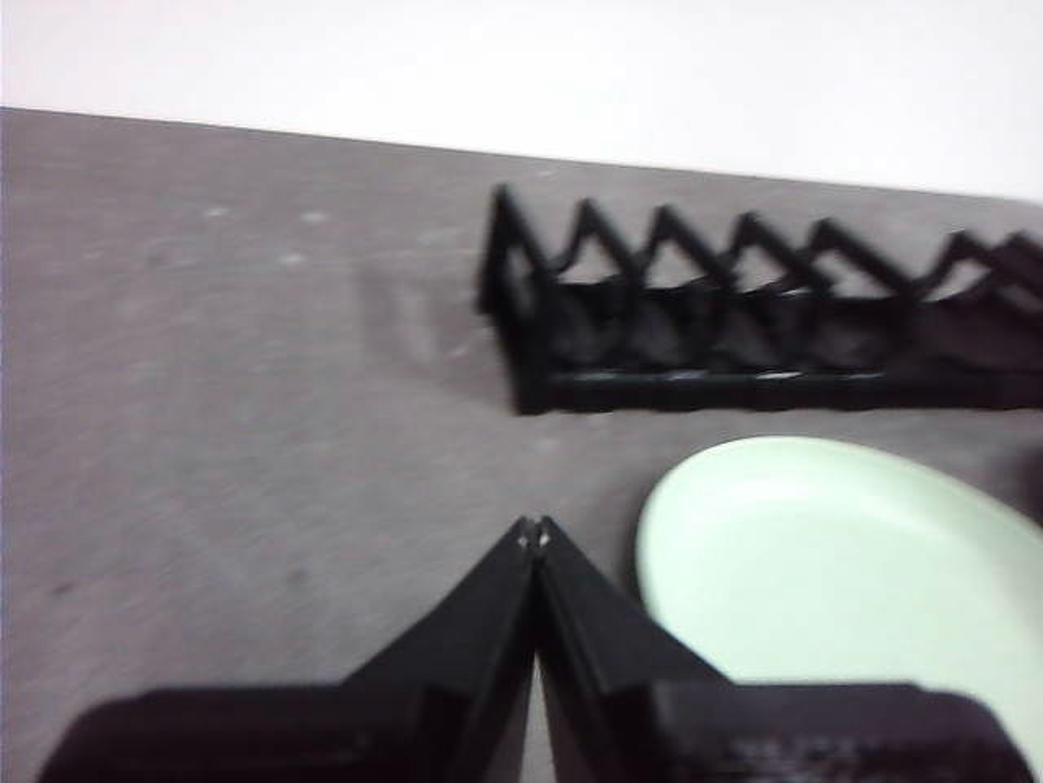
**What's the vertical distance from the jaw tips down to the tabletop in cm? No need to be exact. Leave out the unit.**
12

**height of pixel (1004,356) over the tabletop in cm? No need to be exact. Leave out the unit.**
3

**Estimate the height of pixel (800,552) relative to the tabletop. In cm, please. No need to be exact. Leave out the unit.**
0

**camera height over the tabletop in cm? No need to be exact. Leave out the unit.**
21

